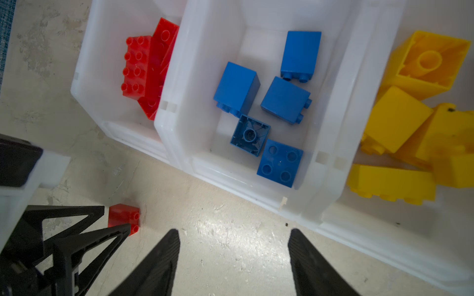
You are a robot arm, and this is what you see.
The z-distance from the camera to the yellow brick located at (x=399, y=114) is 12.6 centimetres.
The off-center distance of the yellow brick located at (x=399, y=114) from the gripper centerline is 12.7 centimetres right.
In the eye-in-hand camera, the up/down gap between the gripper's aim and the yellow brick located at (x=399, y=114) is 5.0 centimetres up.
